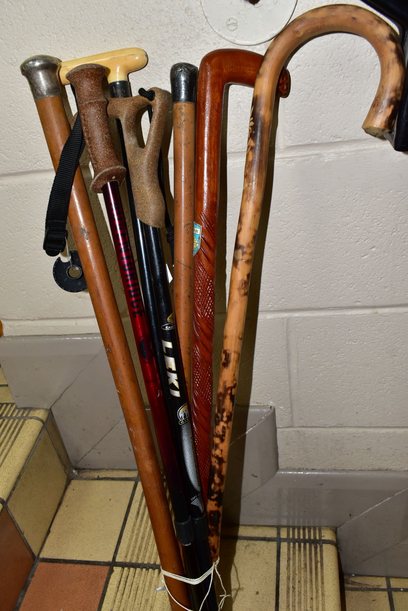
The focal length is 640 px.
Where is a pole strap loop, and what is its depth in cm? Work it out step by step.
Pixel: (62, 192)
Edges: (49, 255), (72, 88)
Size in pixels = √((72 − 49)² + (255 − 88)²) = 169 px
Real size ≈ 19.6 cm
Distance = focal length × real size ÷ size in pixels = 640 × 19.6 ÷ 169 = 74.2 cm
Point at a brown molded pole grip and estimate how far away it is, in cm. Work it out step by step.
Pixel: (146, 154)
Edges: (137, 96), (152, 225)
Size in pixels = √((152 − 137)² + (225 − 96)²) = 130 px
Real size ≈ 14.8 cm
Distance = focal length × real size ÷ size in pixels = 640 × 14.8 ÷ 130 = 72.9 cm
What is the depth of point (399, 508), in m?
1.007
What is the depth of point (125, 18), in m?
0.738
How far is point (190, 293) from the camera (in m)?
0.781
